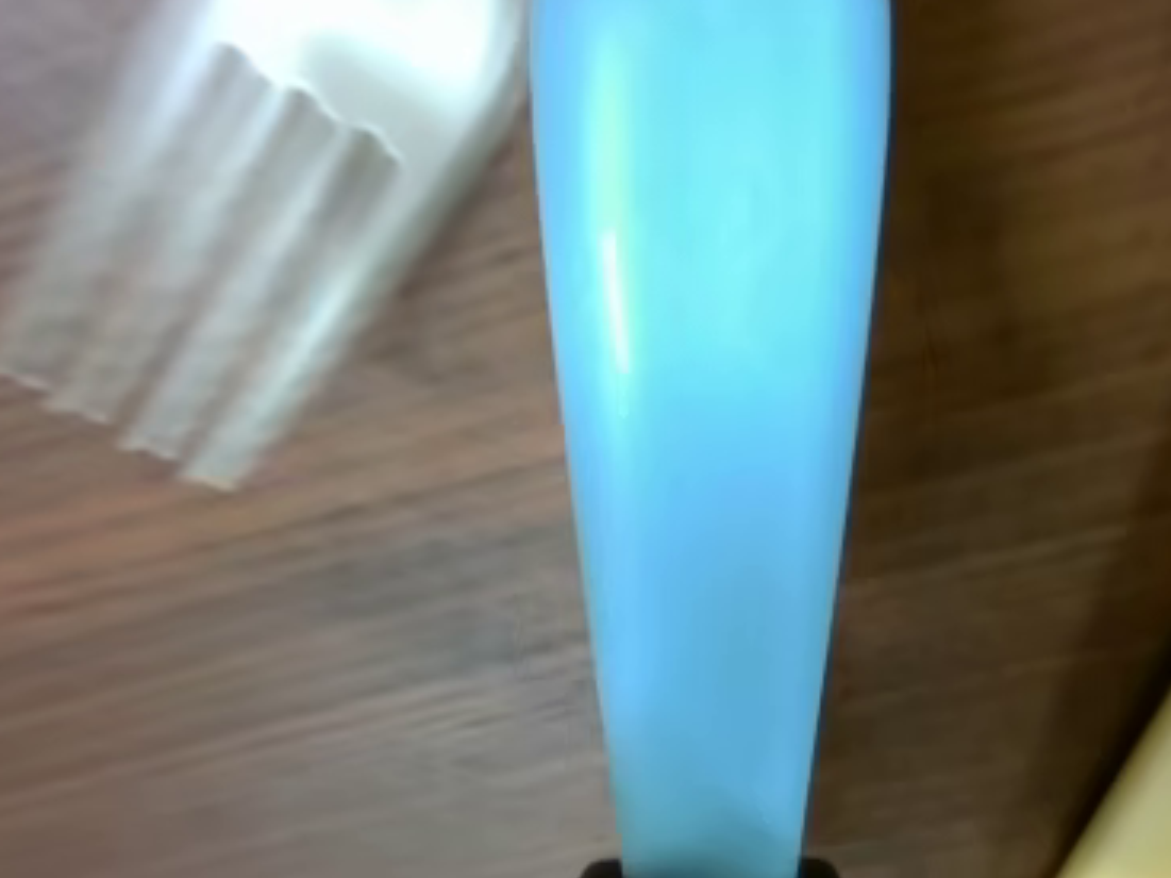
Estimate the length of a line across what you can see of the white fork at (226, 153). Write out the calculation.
Real span ≈ 3.1 cm
Endpoints: (114, 94), (417, 253)
Span in pixels = √((417 - 114)² + (253 - 94)²) = 342 px
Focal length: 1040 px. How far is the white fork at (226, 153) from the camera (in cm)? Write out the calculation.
Depth = focal length · real span / span in pixels = 1040 · 3.1 / 342 = 9.4 cm
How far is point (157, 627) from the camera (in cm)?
12.7
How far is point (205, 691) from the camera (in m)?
0.131
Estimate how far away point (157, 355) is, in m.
0.109
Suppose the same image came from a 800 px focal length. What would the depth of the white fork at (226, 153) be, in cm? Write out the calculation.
Depth = focal length · real span / span in pixels = 800 · 3.1 / 342 = 7.3 cm
